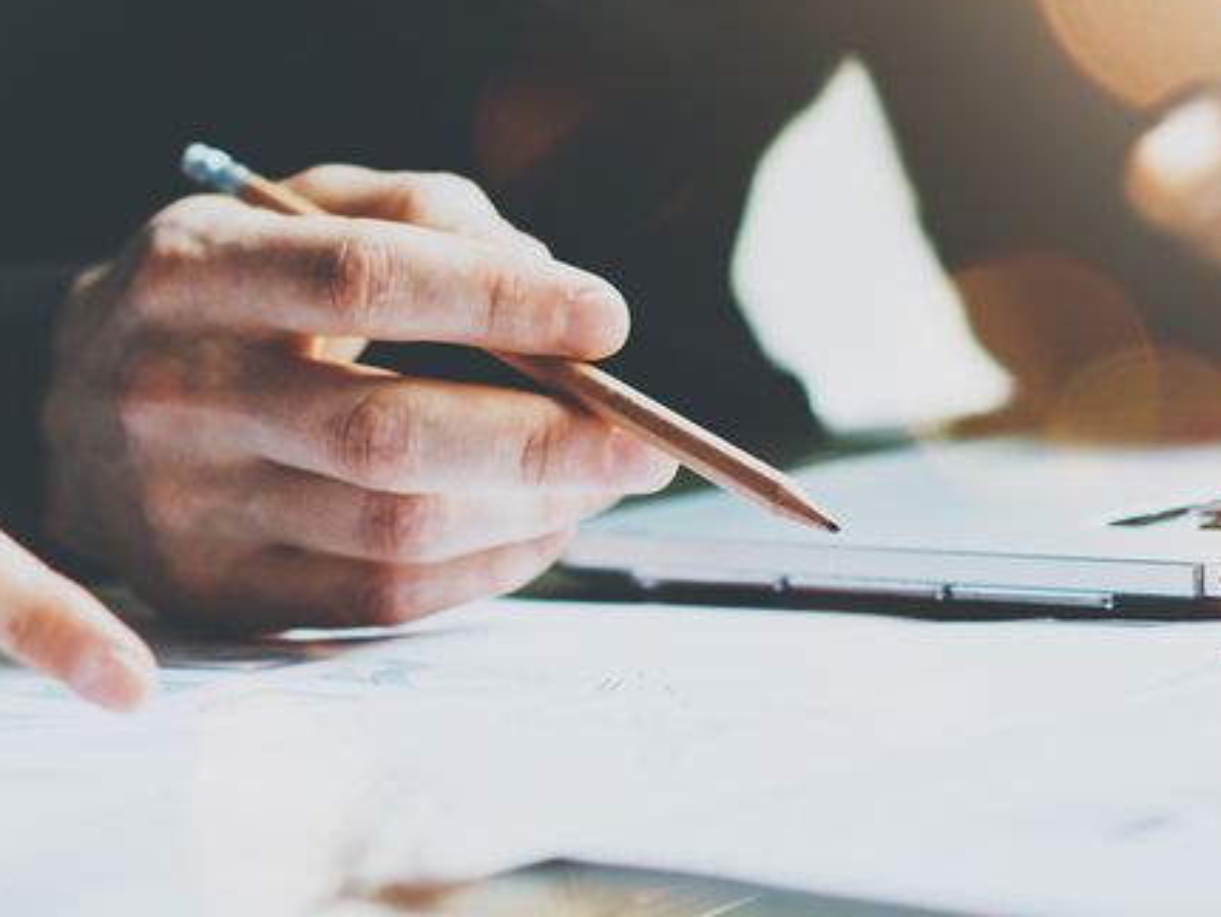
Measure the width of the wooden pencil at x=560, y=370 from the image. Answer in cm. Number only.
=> 0.6
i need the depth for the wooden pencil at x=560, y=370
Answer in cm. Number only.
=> 62.8
